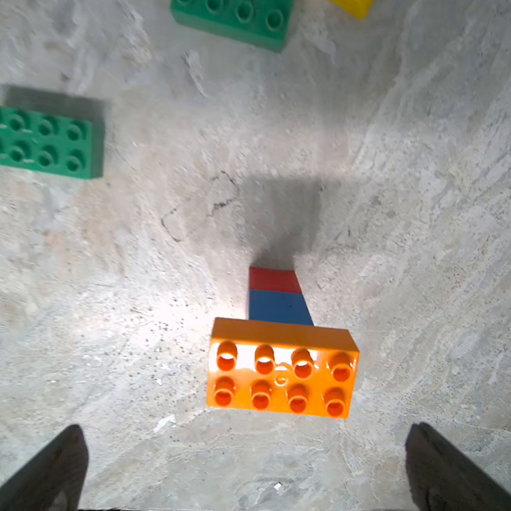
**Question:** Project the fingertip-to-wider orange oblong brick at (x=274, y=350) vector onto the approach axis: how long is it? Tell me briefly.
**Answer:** Around 1.8 inches to go.

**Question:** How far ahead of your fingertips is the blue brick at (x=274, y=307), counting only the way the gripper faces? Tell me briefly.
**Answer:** About 3.3 inches, forward only.

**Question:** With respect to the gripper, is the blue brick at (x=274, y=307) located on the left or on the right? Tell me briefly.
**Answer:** Right, as far as I can tell.

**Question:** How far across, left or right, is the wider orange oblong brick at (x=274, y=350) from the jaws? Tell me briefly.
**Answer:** 0.5 inches right, roughly.

